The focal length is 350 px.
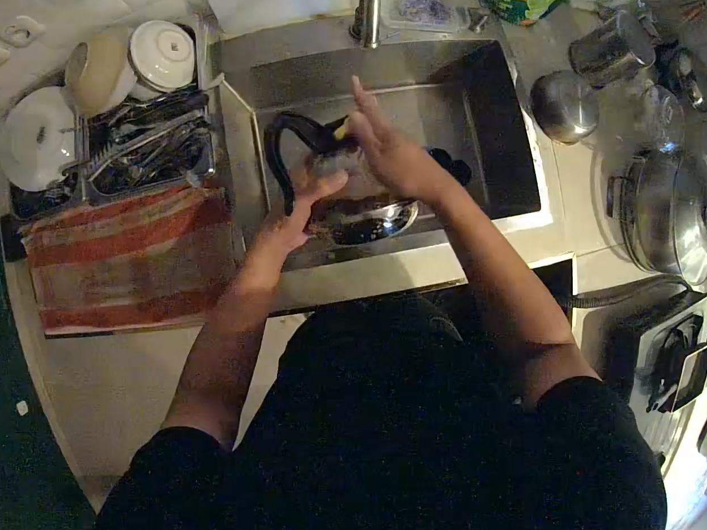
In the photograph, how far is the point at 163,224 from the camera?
0.54 metres

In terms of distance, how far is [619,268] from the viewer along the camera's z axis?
2.029 ft

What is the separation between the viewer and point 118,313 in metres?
0.57

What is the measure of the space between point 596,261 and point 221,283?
760mm

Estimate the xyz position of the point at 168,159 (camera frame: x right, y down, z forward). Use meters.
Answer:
(-0.288, -0.164, 0.471)

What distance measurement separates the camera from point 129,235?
0.54 metres

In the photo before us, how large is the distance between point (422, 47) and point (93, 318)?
37.72 inches

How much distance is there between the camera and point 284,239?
0.43m

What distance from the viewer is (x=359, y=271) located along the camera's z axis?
1.936 feet

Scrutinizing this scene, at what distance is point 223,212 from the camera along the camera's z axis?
55.4 centimetres

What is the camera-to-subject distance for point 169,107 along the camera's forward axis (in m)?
0.46

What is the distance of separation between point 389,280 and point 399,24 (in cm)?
47.2

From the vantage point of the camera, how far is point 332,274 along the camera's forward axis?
58.8 cm

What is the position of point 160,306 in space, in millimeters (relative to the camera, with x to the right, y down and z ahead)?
(-356, 82, 571)

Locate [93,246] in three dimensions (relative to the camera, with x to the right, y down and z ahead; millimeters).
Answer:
(-498, -29, 532)
